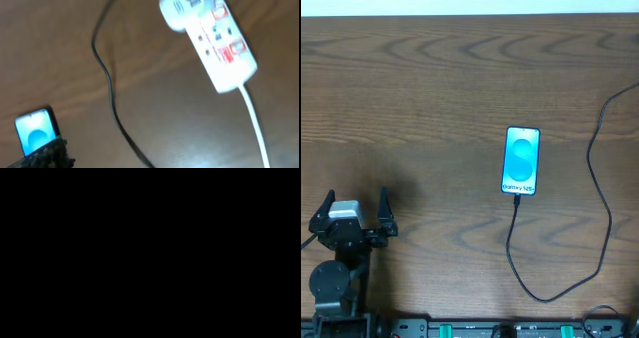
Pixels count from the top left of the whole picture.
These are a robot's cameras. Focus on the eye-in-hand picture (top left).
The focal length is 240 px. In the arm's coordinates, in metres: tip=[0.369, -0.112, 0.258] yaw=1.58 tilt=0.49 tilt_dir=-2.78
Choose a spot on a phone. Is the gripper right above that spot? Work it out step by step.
Phone: at (38, 131)
Going straight down, the gripper lands at: (213, 92)
Offset right in the image: about -0.295 m
Offset up in the image: about -0.073 m
Image right, in the arm's axes = (cos(yaw), sin(yaw)) = (cos(1.58), sin(1.58)) = (-0.009, 1.000)
Image up, in the arm's axes = (-sin(yaw), cos(yaw)) = (-1.000, -0.009)
Move = offset right * image right + offset up * image up = -0.295 * (-0.009, 1.000) + (-0.073) * (-1.000, -0.009) = (0.076, -0.294) m
New position = tip + move = (0.369, -0.112) + (0.076, -0.294) = (0.445, -0.406) m
Length of the move = sqrt(0.076^2 + (-0.294)^2) = 0.304 m
Lined up (within 0.02 m)? 0.304 >= 0.02, so no
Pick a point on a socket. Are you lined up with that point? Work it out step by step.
Socket: at (209, 32)
Going straight down, the gripper lands at: (213, 92)
Offset right in the image: about -0.005 m
Offset up in the image: about 0.084 m
Image right, in the arm's axes = (cos(yaw), sin(yaw)) = (cos(1.58), sin(1.58)) = (-0.009, 1.000)
Image up, in the arm's axes = (-sin(yaw), cos(yaw)) = (-1.000, -0.009)
Move = offset right * image right + offset up * image up = -0.005 * (-0.009, 1.000) + 0.084 * (-1.000, -0.009) = (-0.084, -0.006) m
New position = tip + move = (0.369, -0.112) + (-0.084, -0.006) = (0.285, -0.118) m
Length of the move = sqrt((-0.084)^2 + (-0.006)^2) = 0.084 m
Lined up (within 0.02 m)? 0.084 >= 0.02, so no
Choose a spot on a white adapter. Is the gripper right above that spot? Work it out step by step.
White adapter: at (181, 6)
Going straight down, the gripper lands at: (213, 92)
Offset right in the image: about -0.037 m
Offset up in the image: about 0.112 m
Image right, in the arm's axes = (cos(yaw), sin(yaw)) = (cos(1.58), sin(1.58)) = (-0.009, 1.000)
Image up, in the arm's axes = (-sin(yaw), cos(yaw)) = (-1.000, -0.009)
Move = offset right * image right + offset up * image up = -0.037 * (-0.009, 1.000) + 0.112 * (-1.000, -0.009) = (-0.112, -0.038) m
New position = tip + move = (0.369, -0.112) + (-0.112, -0.038) = (0.257, -0.150) m
Length of the move = sqrt((-0.112)^2 + (-0.038)^2) = 0.118 m
Lined up (within 0.02 m)? 0.118 >= 0.02, so no
